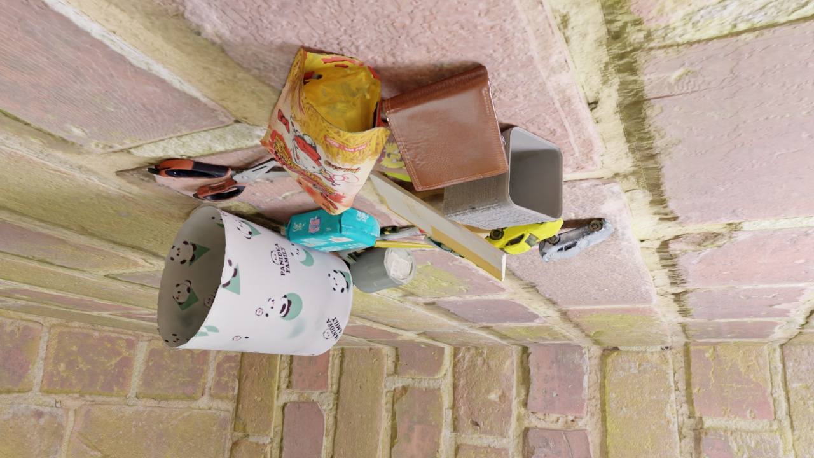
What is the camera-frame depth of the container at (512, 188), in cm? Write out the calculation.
Opposite edges: (443, 190), (562, 190)
True size parallel to the image plane ≈ 13.7 cm
Size in the image = 562 - 443 = 119 px
Focal length ≈ 580 px
Depth = focal length · true size / size in the image = 580 · 13.7 / 119 = 66.8 cm
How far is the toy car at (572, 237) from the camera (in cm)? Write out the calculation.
Opposite edges: (540, 255), (613, 225)
True size parallel to the image plane ≈ 12.4 cm
Size in the image = √((613 - 540)² + (255 - 225)²) = 79 px
Depth = focal length · true size / size in the image = 580 · 12.4 / 79 = 91.0 cm
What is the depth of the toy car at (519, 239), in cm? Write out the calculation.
Opposite edges: (485, 238), (562, 225)
True size parallel to the image plane ≈ 10.0 cm
Size in the image = √((562 - 485)² + (238 - 225)²) = 78 px
Depth = focal length · true size / size in the image = 580 · 10.0 / 78 = 74.4 cm
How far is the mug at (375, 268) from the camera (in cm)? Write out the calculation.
Opposite edges: (351, 276), (415, 259)
True size parallel to the image plane ≈ 12.4 cm
Size in the image = √((415 - 351)² + (276 - 259)²) = 66 px
Depth = focal length · true size / size in the image = 580 · 12.4 / 66 = 109.0 cm
